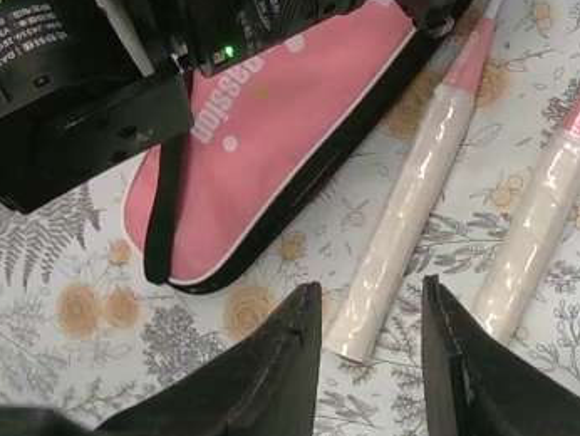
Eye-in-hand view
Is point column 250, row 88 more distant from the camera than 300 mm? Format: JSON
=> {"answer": true}
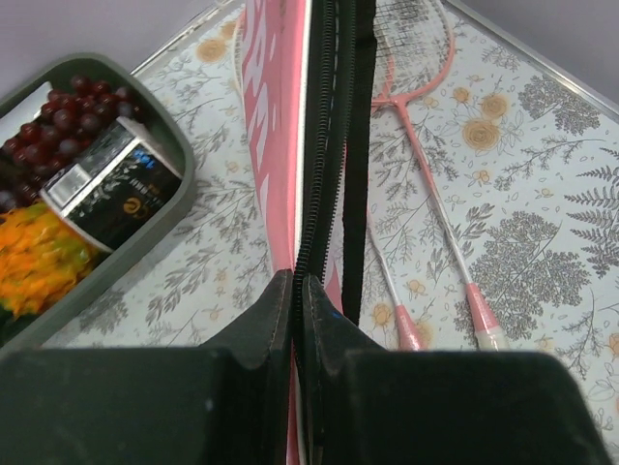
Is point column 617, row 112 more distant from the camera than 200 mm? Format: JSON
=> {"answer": true}
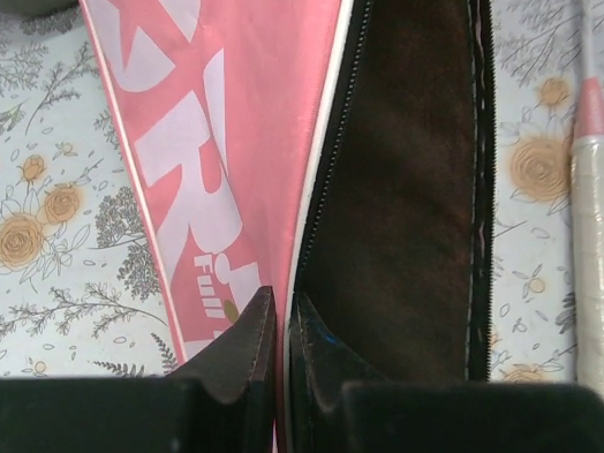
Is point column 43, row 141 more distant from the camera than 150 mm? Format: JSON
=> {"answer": true}
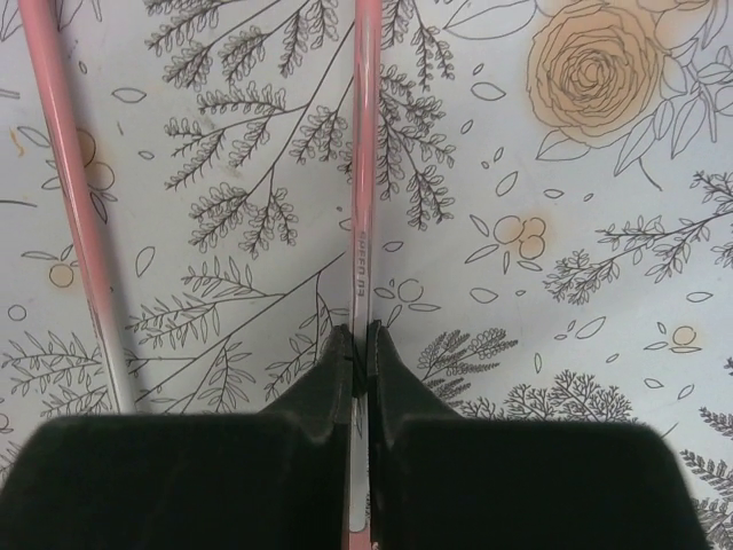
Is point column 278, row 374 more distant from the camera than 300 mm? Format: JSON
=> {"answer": false}
